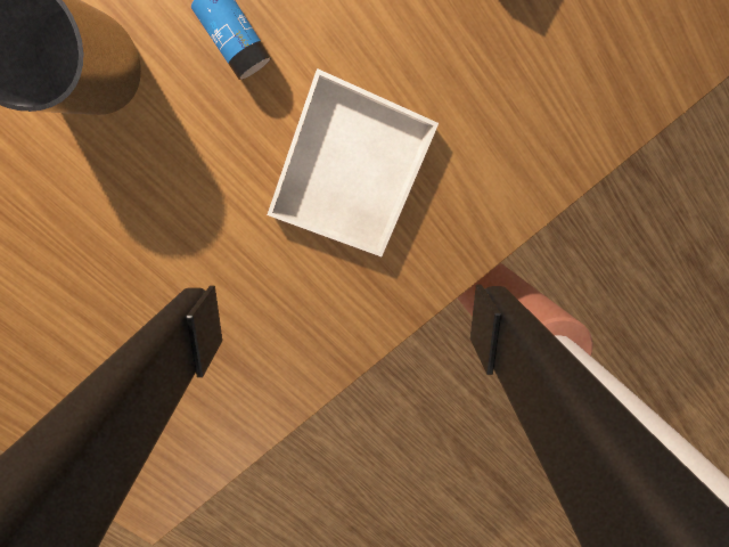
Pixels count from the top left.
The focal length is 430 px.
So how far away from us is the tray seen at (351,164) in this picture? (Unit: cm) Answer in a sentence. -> It's about 41 cm away.
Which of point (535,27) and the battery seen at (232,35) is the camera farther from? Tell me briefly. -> Point (535,27).
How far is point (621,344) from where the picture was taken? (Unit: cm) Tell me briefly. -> Close to 136 cm.
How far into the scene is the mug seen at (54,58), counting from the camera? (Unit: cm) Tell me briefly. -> Maybe 36 cm.
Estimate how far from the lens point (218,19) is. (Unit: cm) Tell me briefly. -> About 34 cm from the camera.
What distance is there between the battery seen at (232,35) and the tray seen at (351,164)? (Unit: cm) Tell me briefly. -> Close to 14 cm.
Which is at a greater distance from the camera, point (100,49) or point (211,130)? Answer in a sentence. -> Point (211,130) is the farther one.
